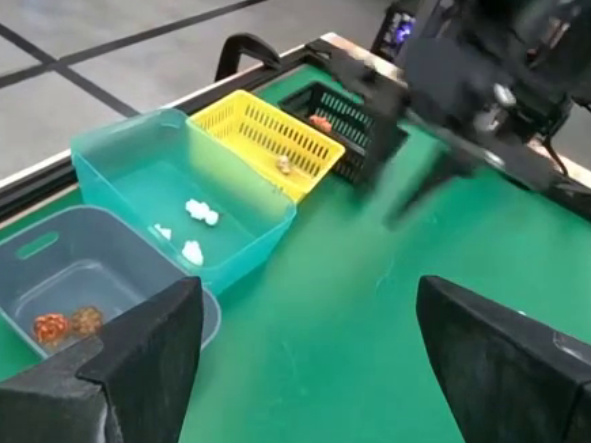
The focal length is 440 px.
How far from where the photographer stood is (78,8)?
2282 millimetres

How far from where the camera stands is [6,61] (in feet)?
5.736

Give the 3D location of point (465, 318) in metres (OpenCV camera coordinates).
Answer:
(0.032, 0.019, 0.086)

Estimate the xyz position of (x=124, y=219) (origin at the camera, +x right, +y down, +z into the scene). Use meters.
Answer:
(-0.148, -0.002, 0.372)

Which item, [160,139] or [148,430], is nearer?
[148,430]

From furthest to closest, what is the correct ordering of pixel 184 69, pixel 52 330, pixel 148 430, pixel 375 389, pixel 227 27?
pixel 227 27 > pixel 184 69 > pixel 375 389 > pixel 52 330 > pixel 148 430

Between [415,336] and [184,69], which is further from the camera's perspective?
[184,69]

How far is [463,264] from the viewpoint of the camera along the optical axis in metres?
0.553

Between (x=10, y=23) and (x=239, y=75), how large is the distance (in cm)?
191.7

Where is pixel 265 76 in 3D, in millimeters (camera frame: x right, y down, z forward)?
(-49, -232, 703)

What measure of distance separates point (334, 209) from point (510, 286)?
0.768ft

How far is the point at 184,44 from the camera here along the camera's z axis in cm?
239.2

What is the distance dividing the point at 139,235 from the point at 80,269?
0.070 meters

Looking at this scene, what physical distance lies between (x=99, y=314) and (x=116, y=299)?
0.024 m

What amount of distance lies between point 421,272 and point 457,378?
44.5 cm

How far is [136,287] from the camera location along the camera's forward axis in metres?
0.365

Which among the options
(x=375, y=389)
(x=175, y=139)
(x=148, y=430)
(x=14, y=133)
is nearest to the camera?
(x=148, y=430)

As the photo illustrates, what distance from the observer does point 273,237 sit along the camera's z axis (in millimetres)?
407

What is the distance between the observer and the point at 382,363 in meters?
0.415

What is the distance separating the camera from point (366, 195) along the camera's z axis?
1.930ft

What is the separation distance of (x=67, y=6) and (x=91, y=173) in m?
2.432

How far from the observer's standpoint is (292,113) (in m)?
0.588
